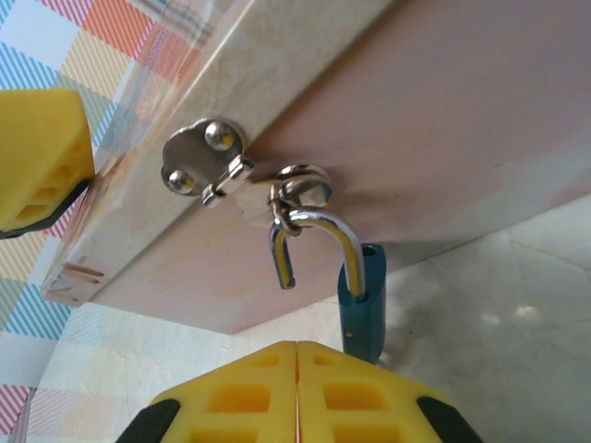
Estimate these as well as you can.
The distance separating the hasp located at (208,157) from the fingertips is 55 millimetres.
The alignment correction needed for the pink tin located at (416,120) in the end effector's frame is 24 millimetres right and 59 millimetres up.
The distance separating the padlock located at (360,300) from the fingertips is 23 millimetres.
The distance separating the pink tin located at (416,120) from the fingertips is 64 millimetres.
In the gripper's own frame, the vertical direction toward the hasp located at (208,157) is up.
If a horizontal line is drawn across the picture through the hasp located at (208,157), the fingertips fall below it.
